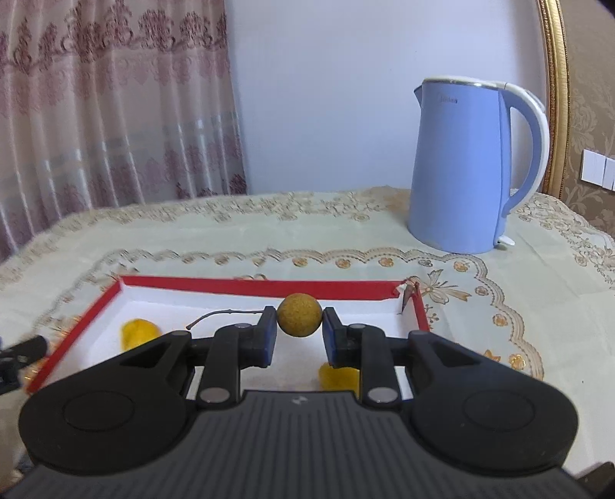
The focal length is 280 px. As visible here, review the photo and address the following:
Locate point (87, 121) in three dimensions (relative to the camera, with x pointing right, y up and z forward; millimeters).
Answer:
(-735, 424, 731)

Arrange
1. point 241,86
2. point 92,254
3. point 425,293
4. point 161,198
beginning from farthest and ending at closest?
point 241,86
point 161,198
point 92,254
point 425,293

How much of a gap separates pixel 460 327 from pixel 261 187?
1.218 m

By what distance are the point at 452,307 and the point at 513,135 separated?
0.789 m

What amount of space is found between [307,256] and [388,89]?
2.731 feet

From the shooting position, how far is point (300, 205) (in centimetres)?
53.4

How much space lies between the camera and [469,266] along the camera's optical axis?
0.318m

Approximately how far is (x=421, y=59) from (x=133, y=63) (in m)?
1.013

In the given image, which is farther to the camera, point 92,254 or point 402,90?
point 402,90

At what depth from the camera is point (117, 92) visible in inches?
29.60

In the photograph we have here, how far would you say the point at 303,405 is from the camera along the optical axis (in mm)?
54

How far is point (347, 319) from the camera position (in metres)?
0.255

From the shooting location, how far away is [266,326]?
10.3 centimetres

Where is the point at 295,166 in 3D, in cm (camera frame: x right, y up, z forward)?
(-1.3, 33.6, 121.4)

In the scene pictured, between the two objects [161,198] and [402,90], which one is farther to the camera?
[161,198]

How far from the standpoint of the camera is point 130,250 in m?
0.425

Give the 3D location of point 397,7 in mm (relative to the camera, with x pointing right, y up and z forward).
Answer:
(340, 817, 693)

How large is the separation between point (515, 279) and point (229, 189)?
1.279 metres

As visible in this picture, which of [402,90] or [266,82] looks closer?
[402,90]

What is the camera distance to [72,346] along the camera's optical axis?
20.4 cm

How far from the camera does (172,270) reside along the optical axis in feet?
1.186

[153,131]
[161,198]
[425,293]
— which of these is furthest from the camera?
[161,198]

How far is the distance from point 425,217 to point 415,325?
20.1 centimetres
